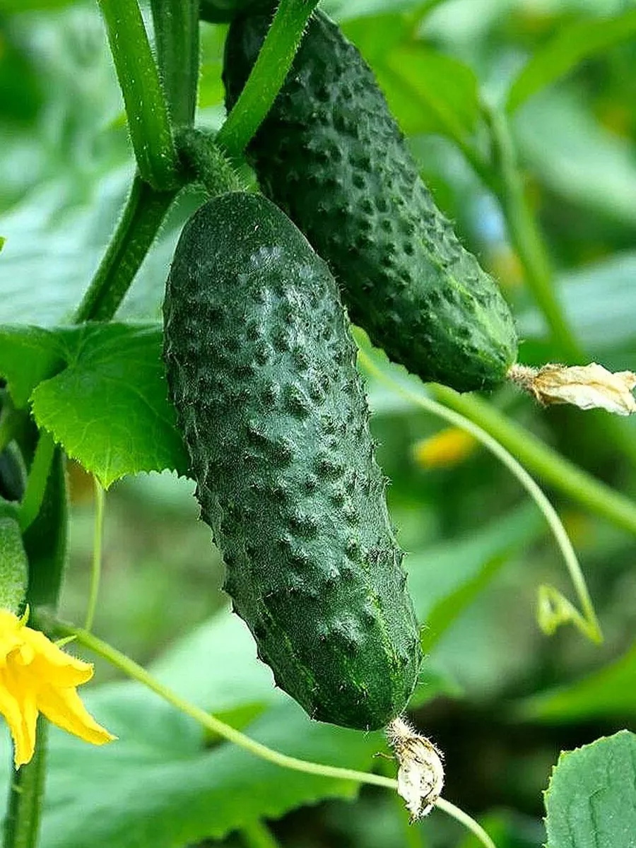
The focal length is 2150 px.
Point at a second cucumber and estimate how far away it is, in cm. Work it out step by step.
Position in the image: (372, 210)
Endpoints: (249, 17), (480, 386)
Size in pixels = √((480 − 249)² + (386 − 17)²) = 435 px
Real size ≈ 9.4 cm
Depth = focal length × real size / size in pixels = 2150 × 9.4 / 435 = 46.5 cm
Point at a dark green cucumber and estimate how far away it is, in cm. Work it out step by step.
Position in the image: (287, 459)
Endpoints: (219, 196), (363, 726)
Size in pixels = √((363 − 219)² + (726 − 196)²) = 549 px
Real size ≈ 10.8 cm
Depth = focal length × real size / size in pixels = 2150 × 10.8 / 549 = 42.3 cm
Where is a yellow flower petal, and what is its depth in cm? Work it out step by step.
Position in the image: (71, 715)
Endpoints: (41, 691), (111, 741)
Size in pixels = √((111 − 41)² + (741 − 691)²) = 86 px
Real size ≈ 1.6 cm
Depth = focal length × real size / size in pixels = 2150 × 1.6 / 86 = 40.0 cm
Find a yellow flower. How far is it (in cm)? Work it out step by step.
Position in the image: (444, 449)
Endpoints: (413, 457), (475, 439)
Size in pixels = √((475 − 413)² + (457 − 439)²) = 65 px
Real size ≈ 2.0 cm
Depth = focal length × real size / size in pixels = 2150 × 2.0 / 65 = 66.2 cm
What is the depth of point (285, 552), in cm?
41.5
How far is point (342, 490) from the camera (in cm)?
42.3
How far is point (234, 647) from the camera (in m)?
0.726
